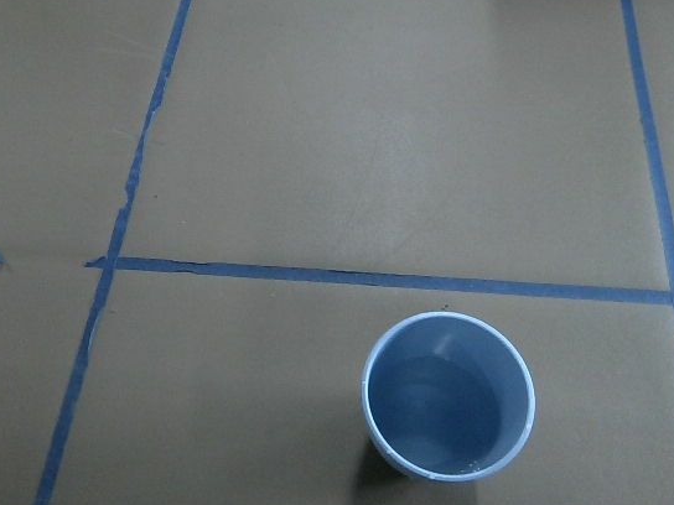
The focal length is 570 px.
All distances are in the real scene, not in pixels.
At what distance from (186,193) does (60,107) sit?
145 mm

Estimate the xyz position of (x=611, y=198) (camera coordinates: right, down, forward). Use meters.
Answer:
(0.204, -0.040, 0.431)

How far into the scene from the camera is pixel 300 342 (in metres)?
0.39

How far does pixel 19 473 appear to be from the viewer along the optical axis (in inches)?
13.82

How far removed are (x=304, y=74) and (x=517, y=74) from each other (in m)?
0.18

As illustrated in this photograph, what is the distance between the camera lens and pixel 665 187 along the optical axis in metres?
0.43

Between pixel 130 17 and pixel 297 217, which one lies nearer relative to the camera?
pixel 297 217

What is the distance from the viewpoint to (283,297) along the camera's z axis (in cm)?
40.0

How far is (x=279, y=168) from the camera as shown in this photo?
0.45m

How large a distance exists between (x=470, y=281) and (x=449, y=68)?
0.642ft

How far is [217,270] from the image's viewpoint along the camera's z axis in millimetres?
409

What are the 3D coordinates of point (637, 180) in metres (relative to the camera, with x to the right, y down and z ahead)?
(0.227, -0.055, 0.438)

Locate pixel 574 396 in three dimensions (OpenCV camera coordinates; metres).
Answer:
(0.152, 0.092, 0.368)

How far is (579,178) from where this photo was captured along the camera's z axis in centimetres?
43.9

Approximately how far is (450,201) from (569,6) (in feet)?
0.77

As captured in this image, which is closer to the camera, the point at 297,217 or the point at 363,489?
the point at 363,489

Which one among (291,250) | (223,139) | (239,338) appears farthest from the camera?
(223,139)

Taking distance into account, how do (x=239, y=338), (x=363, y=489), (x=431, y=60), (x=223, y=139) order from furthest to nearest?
(x=431, y=60) > (x=223, y=139) > (x=239, y=338) > (x=363, y=489)

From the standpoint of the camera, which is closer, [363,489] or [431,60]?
[363,489]

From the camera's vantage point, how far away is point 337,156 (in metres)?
0.45

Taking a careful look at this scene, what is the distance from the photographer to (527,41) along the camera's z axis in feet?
1.64

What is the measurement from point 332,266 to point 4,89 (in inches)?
12.92

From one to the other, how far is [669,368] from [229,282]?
0.30 metres
